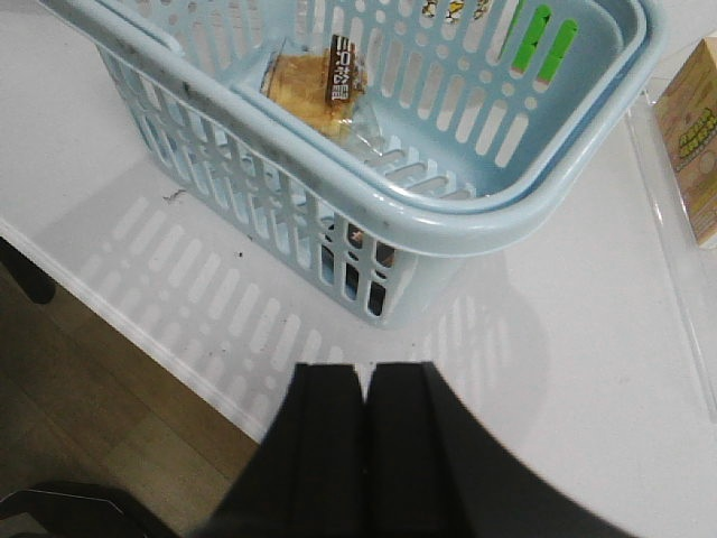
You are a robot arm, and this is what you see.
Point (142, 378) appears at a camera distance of 114.1 centimetres.
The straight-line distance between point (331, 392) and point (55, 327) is 125.4 centimetres.
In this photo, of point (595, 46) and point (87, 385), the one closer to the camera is point (595, 46).
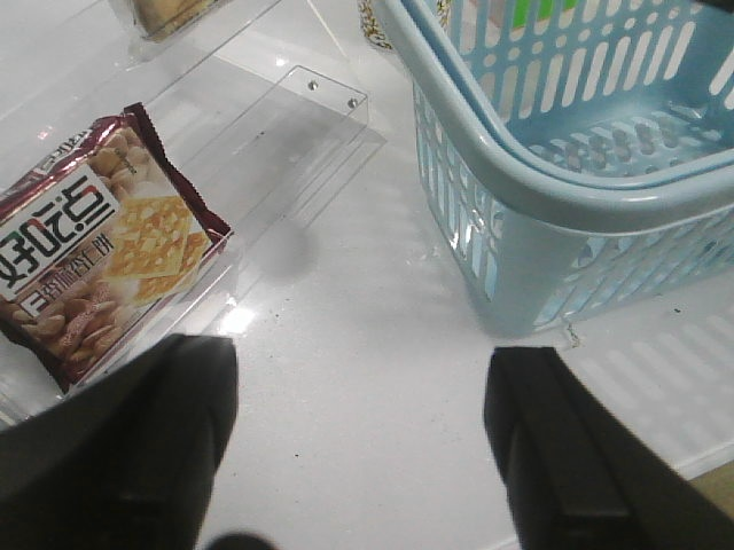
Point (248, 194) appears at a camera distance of 46.7 centimetres.
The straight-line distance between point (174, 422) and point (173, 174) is 31.2 centimetres.
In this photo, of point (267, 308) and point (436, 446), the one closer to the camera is point (436, 446).
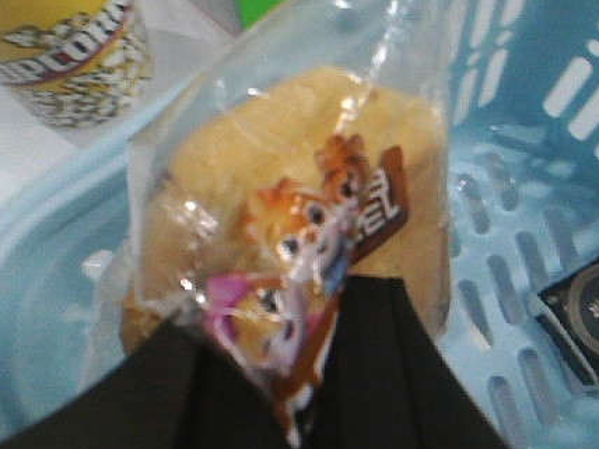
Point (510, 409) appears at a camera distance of 35.7 centimetres.
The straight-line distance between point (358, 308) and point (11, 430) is 13.3 centimetres.
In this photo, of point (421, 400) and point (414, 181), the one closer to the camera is point (421, 400).
